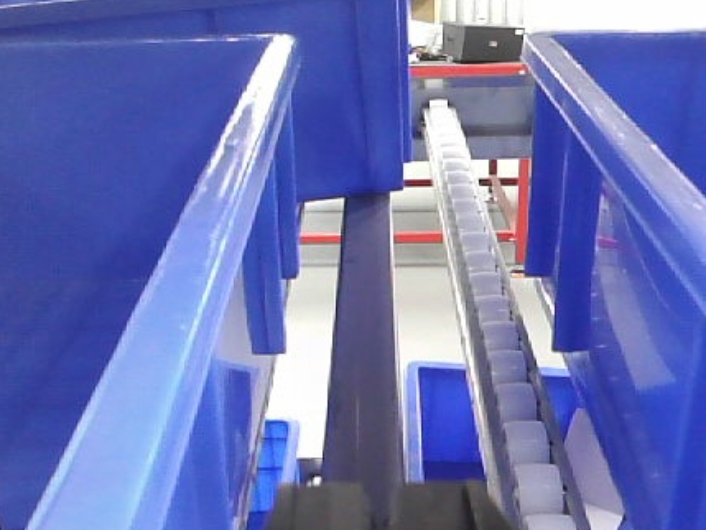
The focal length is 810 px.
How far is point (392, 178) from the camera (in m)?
0.68
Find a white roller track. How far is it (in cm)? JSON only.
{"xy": [501, 379], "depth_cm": 50.7}
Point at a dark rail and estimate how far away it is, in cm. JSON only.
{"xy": [364, 344], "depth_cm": 49.0}
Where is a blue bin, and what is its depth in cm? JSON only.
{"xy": [163, 379], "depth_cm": 16.9}
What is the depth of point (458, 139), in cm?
94.9
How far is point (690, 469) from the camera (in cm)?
28.7
